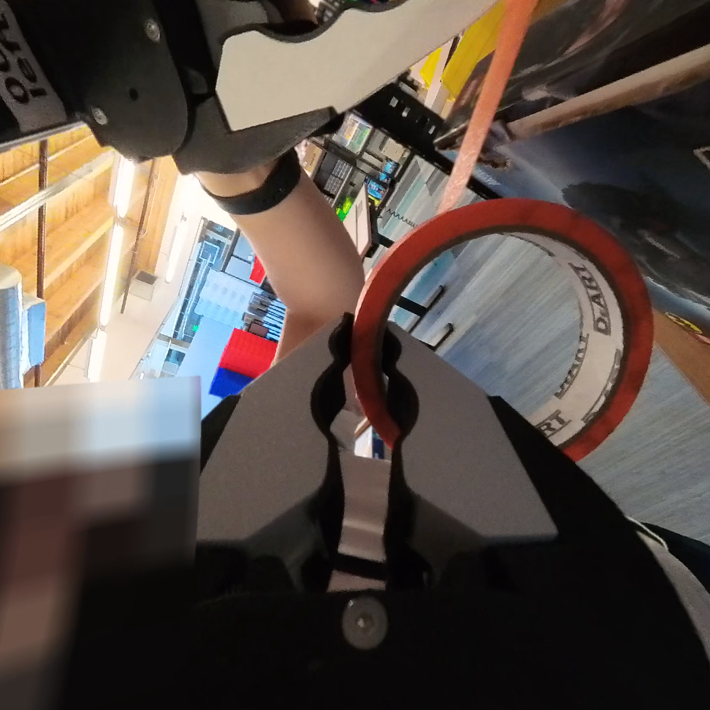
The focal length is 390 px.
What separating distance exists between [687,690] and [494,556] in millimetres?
25

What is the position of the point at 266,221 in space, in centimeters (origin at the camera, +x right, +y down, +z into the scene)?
(-5.9, -9.2, 26.8)

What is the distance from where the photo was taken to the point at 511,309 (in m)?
2.343

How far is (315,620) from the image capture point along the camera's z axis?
5.1 cm

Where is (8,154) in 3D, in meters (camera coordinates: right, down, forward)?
(-2.765, -1.617, 3.237)

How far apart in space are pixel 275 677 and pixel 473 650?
0.078 feet

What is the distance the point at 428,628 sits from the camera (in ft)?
0.162

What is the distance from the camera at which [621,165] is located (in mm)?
118

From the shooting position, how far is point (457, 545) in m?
0.065

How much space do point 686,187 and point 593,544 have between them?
113mm

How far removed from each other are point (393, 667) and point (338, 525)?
4.0 centimetres

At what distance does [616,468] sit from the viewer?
145.3 cm

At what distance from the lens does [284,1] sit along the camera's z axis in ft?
0.474

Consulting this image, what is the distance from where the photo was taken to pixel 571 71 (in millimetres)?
109

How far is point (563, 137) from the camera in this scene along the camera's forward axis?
0.399ft

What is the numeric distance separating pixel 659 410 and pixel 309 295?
1.592 metres

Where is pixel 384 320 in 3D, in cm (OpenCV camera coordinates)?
(1.0, -1.1, 12.1)

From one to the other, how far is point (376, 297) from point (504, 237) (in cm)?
287.8
